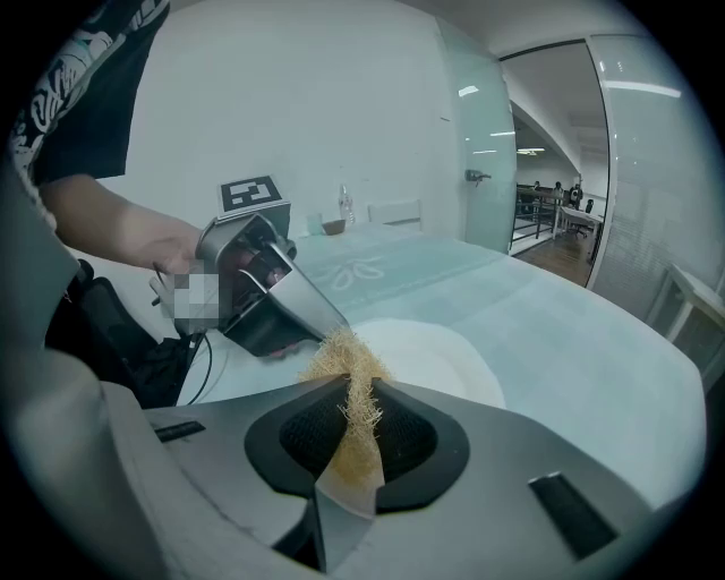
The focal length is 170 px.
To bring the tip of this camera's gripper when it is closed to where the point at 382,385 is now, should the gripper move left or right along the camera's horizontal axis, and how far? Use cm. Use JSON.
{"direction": "right", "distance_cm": 1.9}

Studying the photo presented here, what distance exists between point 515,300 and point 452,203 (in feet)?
3.65

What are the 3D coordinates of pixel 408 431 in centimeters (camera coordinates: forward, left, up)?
(6.3, -2.1, -6.4)

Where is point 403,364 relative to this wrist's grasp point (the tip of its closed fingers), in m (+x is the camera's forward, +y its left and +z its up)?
(0.028, -0.043, -0.010)

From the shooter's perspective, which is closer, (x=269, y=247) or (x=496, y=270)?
(x=269, y=247)

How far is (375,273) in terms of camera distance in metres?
0.31

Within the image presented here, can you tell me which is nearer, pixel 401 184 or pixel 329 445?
pixel 329 445

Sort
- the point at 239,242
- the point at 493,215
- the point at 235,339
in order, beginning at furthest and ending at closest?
the point at 493,215 → the point at 235,339 → the point at 239,242

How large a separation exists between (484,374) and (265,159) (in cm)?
96.1

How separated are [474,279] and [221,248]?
12.10 inches

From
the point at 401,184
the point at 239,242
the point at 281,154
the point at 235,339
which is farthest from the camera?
the point at 401,184

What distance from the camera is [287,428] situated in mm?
51

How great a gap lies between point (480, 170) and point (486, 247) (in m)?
0.63

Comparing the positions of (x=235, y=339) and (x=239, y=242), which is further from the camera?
(x=235, y=339)

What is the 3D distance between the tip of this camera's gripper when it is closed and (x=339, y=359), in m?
0.01

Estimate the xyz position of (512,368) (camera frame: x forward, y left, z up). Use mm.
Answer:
(111, -130, -68)

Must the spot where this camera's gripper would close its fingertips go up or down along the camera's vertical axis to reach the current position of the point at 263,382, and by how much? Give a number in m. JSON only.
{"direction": "down", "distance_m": 0.037}

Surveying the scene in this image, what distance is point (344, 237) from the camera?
0.62 meters

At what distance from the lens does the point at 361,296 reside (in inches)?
9.85

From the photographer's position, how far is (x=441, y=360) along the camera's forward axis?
130mm

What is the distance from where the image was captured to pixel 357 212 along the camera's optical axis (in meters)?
0.85

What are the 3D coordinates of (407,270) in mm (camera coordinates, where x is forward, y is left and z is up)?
(304, -83, 35)

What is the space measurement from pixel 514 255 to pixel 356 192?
2.56m

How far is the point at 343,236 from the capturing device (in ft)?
2.10

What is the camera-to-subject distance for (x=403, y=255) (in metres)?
0.37

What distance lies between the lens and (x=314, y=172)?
699 millimetres

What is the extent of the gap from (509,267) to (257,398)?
0.38 metres
